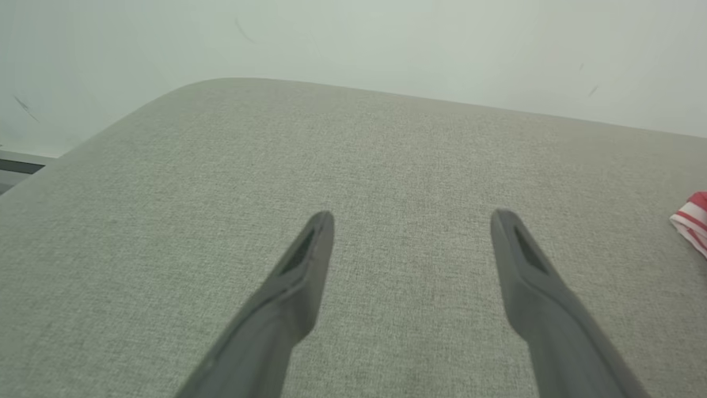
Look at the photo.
Q: distance camera point <264, 185>
No need to be exact.
A: 0.29 m
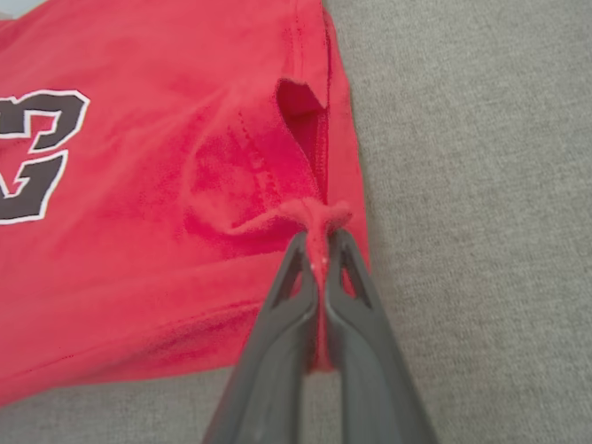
Q: distance camera point <139, 97>
No need to be exact.
A: 0.24 m
